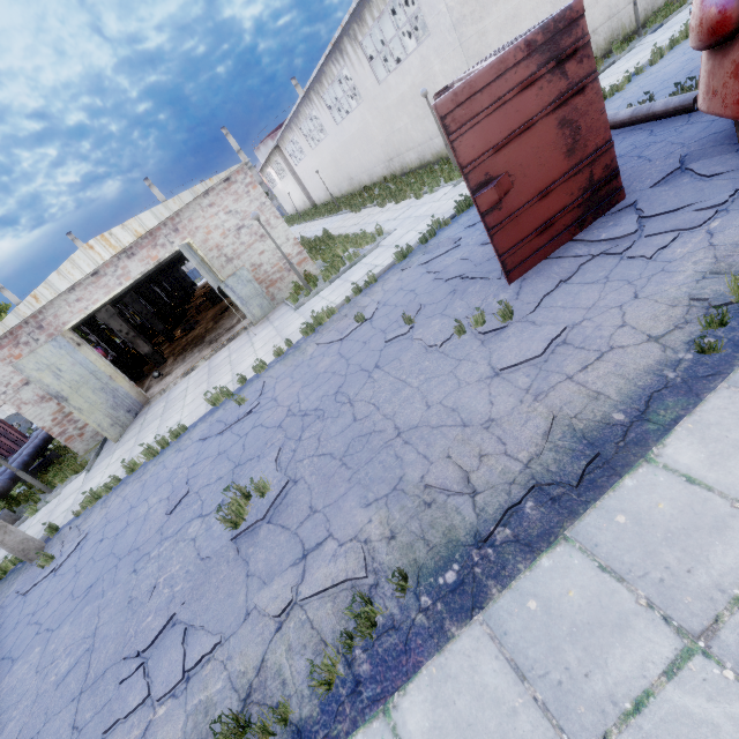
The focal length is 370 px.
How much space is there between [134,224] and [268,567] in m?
13.7

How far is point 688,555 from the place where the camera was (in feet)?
8.57

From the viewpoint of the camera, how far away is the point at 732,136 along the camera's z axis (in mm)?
6355

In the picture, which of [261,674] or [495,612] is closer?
[495,612]

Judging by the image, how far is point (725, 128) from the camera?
6.68m

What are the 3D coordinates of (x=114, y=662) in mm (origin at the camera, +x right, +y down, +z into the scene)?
(-3440, 3955, 4992)

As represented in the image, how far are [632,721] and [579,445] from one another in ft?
6.58

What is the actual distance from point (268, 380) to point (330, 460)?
475cm

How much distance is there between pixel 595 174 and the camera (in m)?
6.32

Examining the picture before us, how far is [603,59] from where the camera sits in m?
16.4

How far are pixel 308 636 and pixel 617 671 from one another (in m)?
2.69

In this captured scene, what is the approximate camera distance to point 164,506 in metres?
7.66

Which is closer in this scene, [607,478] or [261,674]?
[607,478]

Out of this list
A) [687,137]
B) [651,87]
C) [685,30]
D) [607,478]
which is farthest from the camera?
[685,30]

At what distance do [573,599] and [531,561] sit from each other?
0.40 m

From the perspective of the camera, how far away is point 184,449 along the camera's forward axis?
944cm

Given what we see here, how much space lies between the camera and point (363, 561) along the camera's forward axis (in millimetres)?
3938

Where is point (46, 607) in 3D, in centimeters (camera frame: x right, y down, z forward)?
(-626, 462, 716)

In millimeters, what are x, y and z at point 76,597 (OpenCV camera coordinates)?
(-5415, 4219, 6836)

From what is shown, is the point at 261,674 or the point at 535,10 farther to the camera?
the point at 535,10

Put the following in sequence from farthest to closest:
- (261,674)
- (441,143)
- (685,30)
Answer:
(441,143)
(685,30)
(261,674)

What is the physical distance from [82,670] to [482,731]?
5.82 metres

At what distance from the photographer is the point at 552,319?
535cm
